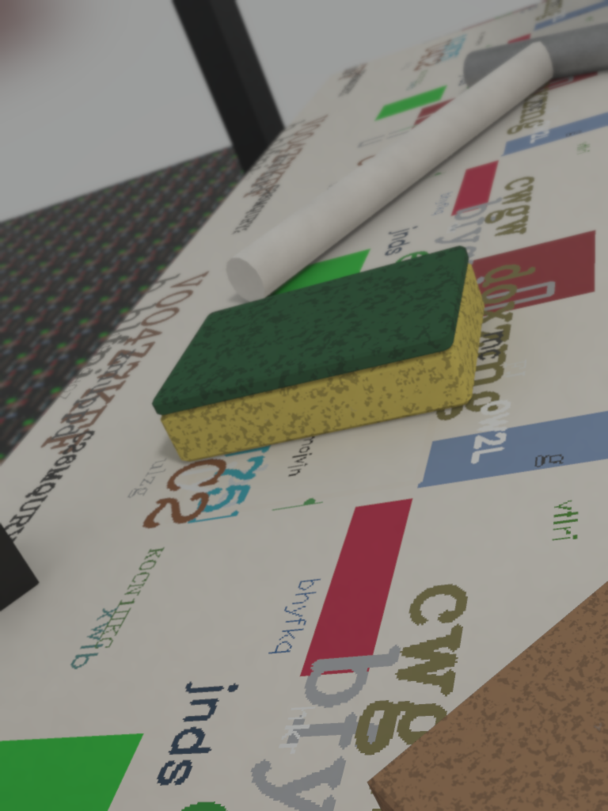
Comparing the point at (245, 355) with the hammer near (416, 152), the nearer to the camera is the point at (245, 355).
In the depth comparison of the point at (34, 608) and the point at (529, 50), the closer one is the point at (34, 608).
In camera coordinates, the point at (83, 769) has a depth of 237 millimeters.
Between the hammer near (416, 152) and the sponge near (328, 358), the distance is 242 millimeters.
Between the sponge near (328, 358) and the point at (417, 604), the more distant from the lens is the sponge near (328, 358).
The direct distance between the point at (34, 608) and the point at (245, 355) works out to 112 millimeters.
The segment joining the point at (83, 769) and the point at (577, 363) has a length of 191 millimeters.
